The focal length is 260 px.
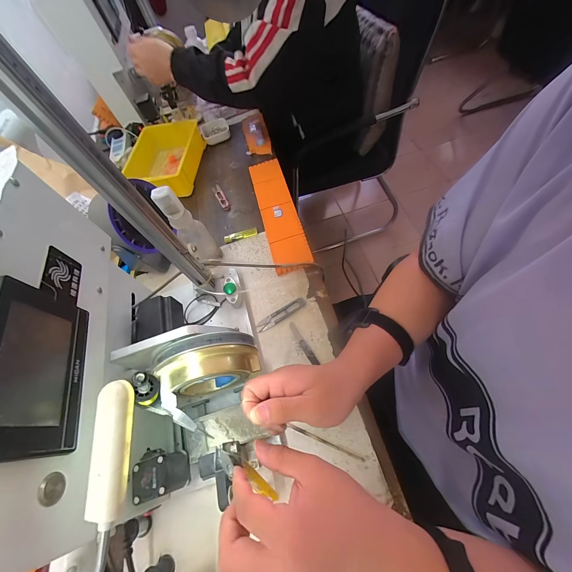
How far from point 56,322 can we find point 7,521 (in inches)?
5.76

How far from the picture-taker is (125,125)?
0.772 m

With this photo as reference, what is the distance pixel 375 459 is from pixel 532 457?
194 mm

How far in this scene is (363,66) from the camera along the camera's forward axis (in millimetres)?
730

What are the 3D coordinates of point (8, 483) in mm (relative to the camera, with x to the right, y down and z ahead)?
(-189, 135, 175)

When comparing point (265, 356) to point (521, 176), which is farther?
point (265, 356)

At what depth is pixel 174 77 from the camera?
622mm

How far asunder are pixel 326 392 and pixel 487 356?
0.546ft

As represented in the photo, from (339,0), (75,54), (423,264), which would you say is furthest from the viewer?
(75,54)

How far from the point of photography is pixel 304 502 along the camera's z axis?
20.8cm

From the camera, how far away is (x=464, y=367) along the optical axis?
302 millimetres

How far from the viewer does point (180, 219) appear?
0.460 m

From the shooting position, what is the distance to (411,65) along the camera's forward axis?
2.751ft

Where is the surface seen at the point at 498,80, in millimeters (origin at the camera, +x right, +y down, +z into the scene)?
(1017, -986, 1227)

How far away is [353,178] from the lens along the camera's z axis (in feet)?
3.294

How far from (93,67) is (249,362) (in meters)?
0.829

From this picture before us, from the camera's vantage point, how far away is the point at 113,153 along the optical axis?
74.9 cm

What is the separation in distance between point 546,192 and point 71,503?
0.442 meters

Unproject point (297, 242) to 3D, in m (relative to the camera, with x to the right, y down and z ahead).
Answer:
(0.024, -0.093, 0.544)

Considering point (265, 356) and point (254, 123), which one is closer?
point (265, 356)

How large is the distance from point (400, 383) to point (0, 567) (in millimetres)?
449

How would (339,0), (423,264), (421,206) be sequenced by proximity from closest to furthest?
(423,264) → (339,0) → (421,206)
